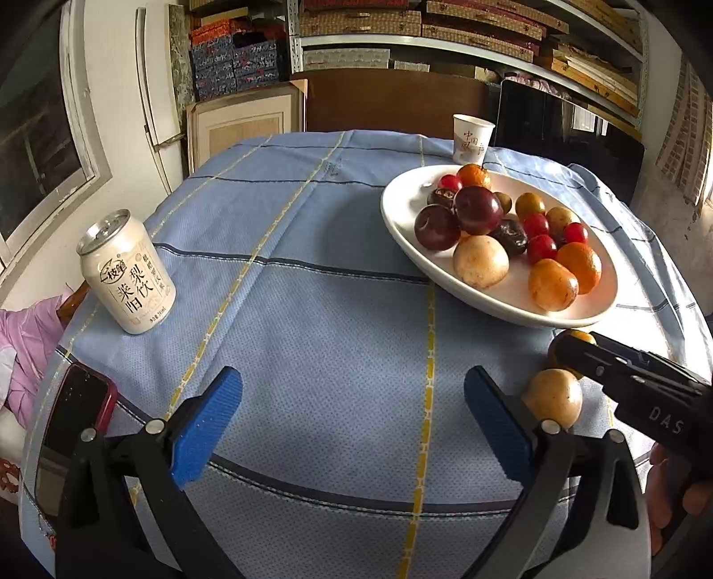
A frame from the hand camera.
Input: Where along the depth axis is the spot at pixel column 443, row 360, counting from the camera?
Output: about 16.9 cm
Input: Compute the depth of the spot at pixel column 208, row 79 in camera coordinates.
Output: about 98.0 cm
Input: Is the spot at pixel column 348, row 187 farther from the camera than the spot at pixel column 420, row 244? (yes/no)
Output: yes
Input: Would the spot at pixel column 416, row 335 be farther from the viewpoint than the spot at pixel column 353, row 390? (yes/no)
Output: yes
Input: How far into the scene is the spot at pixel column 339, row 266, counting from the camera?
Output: about 23.0 cm
